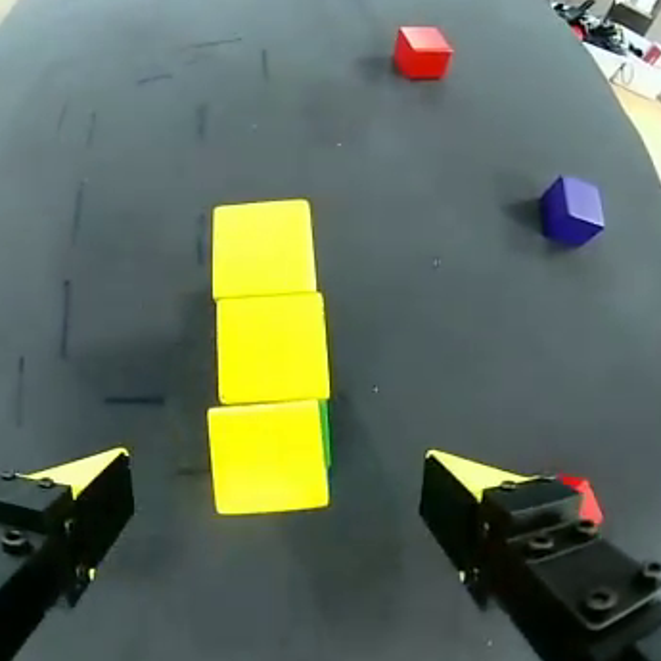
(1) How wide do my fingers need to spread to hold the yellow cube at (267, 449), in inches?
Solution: 1.2 in
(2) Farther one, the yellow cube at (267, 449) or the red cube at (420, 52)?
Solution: the red cube
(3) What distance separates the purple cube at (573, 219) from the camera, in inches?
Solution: 7.1 in
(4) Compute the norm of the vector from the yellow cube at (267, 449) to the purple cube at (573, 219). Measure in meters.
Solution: 0.210 m
